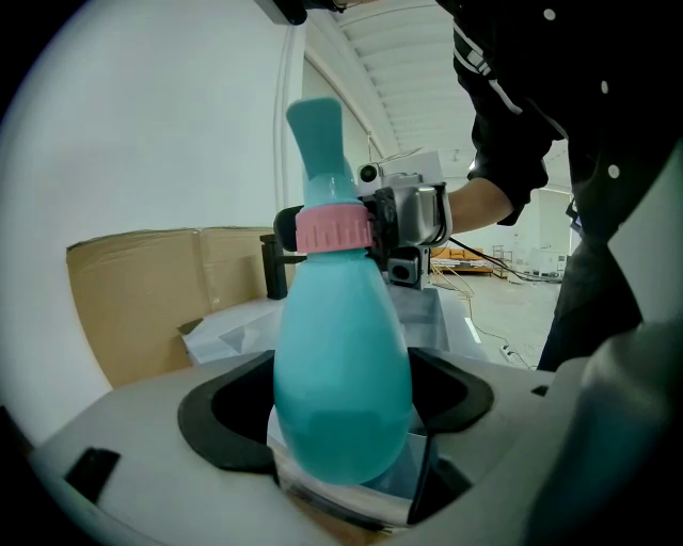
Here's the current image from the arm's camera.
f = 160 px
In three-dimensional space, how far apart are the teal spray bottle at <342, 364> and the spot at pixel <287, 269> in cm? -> 46.0 centimeters
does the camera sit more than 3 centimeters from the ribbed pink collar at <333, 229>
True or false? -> true
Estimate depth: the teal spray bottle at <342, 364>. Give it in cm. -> 6.3 centimeters
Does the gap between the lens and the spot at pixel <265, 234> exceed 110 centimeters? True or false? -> false
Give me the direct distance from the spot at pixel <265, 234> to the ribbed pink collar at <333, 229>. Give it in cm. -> 47.5 centimeters
